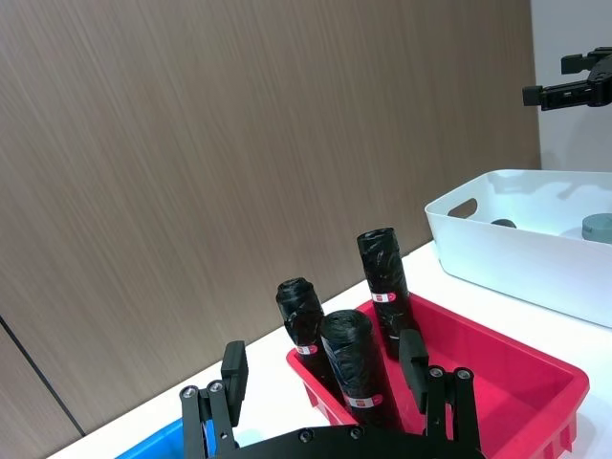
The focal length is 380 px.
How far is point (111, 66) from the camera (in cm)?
45.4
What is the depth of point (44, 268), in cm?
46.0
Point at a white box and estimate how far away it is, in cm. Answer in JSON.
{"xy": [540, 262], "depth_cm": 44.3}
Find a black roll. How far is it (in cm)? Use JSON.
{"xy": [347, 332], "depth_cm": 29.4}
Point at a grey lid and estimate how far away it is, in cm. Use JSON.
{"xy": [596, 225], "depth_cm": 47.3}
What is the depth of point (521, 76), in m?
0.77
